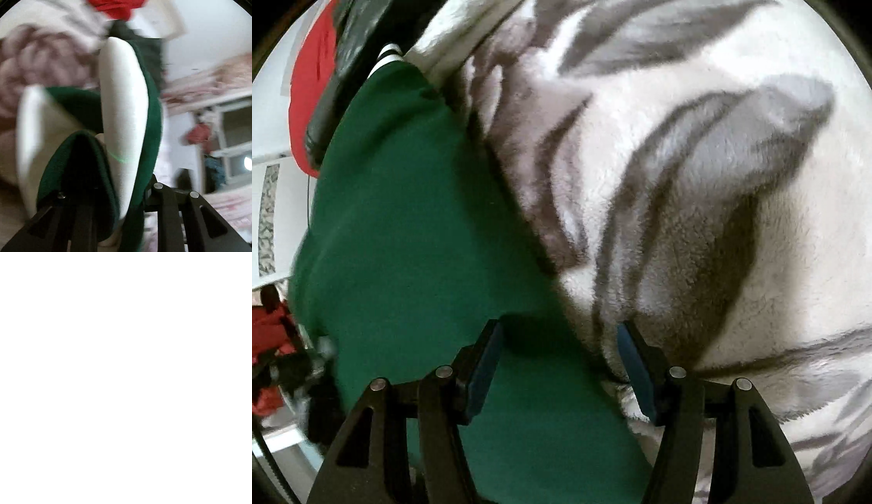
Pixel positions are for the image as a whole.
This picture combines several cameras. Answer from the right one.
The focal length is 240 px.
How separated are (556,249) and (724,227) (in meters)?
0.111

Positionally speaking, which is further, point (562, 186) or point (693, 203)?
point (562, 186)

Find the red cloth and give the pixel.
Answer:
(310, 96)

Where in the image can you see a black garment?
(341,58)

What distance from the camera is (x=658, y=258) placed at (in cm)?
13.1

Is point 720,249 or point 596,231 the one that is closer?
point 720,249

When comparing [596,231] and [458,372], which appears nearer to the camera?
[458,372]

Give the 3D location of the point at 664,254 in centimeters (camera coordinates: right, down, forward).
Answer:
(6.2, -0.4, 12.9)

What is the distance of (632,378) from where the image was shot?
0.094 metres

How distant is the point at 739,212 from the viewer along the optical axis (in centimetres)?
10.1

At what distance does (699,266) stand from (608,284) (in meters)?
0.059

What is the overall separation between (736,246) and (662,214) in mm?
48

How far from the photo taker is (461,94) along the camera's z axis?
215mm

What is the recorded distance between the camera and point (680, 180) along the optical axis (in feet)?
0.392

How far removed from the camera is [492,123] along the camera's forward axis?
195 millimetres

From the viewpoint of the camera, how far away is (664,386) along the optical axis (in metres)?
0.071

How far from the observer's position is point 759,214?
3.70 inches

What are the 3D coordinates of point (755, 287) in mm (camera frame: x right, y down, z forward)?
(108, 15, 97)
